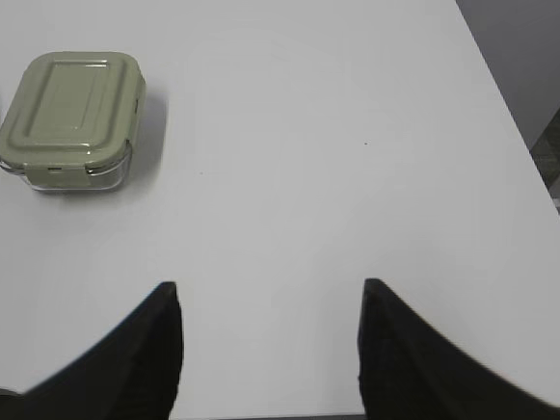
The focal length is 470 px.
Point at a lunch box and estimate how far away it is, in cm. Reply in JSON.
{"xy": [71, 117], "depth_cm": 38.5}
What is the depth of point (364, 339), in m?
0.11
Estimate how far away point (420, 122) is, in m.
0.50
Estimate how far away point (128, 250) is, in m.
0.39
